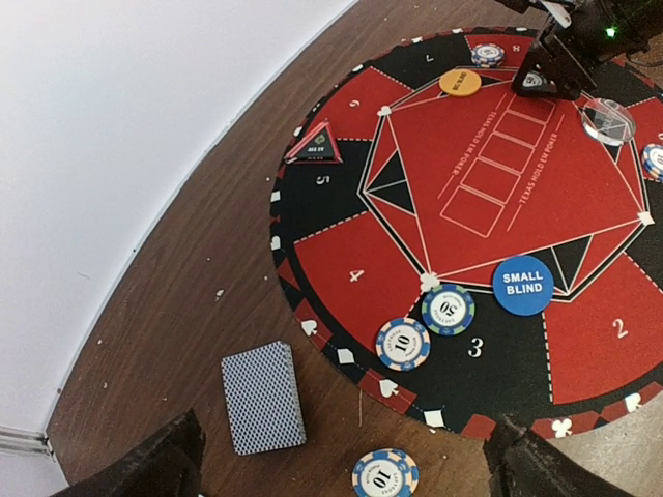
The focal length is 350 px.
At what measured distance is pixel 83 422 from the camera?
33.6 cm

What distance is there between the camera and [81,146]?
1.067 ft

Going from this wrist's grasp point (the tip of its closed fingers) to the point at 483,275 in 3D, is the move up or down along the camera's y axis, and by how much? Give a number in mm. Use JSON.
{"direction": "up", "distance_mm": 40}

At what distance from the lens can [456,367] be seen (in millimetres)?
235

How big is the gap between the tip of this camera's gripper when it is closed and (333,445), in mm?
173

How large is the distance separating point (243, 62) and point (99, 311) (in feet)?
1.378

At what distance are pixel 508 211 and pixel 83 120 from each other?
0.466 metres

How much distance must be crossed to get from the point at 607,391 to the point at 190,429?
0.846 feet

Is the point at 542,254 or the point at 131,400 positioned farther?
the point at 131,400

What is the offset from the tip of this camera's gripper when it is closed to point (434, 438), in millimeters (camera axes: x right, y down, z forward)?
(65, 75, 127)

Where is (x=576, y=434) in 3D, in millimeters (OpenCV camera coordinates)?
(163, 122, 184)

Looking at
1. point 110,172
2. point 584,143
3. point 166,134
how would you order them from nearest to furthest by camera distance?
point 584,143 → point 110,172 → point 166,134

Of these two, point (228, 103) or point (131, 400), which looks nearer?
point (131, 400)

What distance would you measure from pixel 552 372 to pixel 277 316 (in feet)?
0.758

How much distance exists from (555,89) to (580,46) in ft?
0.179

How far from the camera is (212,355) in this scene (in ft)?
1.020

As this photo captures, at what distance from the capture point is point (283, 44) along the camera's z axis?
490 millimetres

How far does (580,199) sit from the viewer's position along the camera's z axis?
0.821ft

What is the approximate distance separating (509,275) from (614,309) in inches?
3.60

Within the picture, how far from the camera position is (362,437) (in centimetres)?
23.8

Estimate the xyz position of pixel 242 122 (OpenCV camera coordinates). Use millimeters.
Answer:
(-139, -193, 454)

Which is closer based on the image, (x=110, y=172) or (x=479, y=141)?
(x=479, y=141)

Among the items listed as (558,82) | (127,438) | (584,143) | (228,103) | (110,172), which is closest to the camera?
(558,82)

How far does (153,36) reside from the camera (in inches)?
13.15

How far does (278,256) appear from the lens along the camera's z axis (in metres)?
0.329

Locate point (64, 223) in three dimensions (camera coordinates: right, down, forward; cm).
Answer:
(-34.8, -4.5, 34.3)

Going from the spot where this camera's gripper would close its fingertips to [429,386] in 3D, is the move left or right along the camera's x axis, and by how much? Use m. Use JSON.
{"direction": "right", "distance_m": 0.063}
